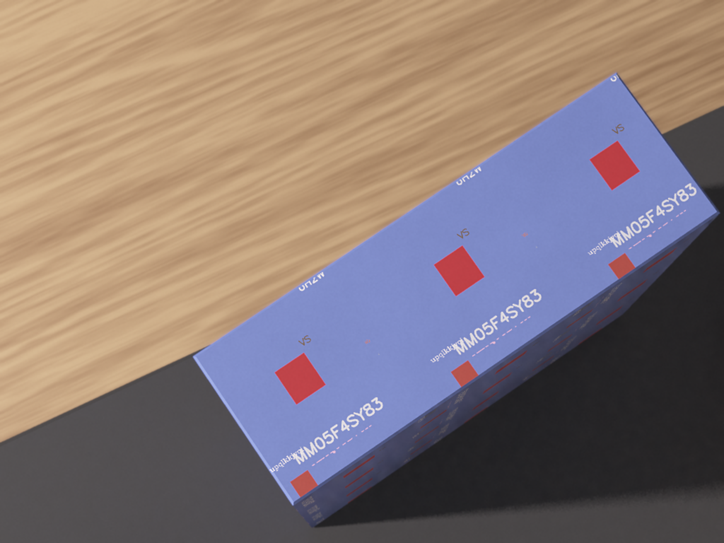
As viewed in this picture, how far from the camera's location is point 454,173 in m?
1.61

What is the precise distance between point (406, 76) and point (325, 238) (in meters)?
0.17

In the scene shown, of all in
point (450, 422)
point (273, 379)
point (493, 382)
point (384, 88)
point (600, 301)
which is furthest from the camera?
point (384, 88)

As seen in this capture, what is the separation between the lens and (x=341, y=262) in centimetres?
53.2

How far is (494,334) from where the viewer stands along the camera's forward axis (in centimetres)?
52.8

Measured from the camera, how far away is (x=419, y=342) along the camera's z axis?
1.731ft

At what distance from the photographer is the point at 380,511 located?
721 millimetres

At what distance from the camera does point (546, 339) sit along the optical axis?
561 millimetres

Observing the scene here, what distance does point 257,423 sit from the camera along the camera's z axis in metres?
0.52

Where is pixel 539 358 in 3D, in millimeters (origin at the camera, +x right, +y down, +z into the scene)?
(64, 32, 639)

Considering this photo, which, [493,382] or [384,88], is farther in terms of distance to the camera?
[384,88]

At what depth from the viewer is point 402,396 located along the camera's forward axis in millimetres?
525

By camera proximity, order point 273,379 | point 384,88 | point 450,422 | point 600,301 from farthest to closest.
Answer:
point 384,88 > point 450,422 > point 600,301 > point 273,379

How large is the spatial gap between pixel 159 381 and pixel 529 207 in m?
0.25

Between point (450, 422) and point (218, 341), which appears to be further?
point (450, 422)

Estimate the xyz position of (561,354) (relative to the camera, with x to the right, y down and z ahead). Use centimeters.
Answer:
(8.2, 3.4, 71.8)

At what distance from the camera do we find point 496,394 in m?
0.68

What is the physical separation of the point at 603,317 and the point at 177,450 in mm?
187

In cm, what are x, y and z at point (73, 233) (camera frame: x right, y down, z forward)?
(-26.3, -3.5, 160.4)

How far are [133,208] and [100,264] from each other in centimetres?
5.9

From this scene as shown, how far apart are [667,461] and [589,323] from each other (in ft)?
0.38

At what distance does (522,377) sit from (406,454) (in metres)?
0.06
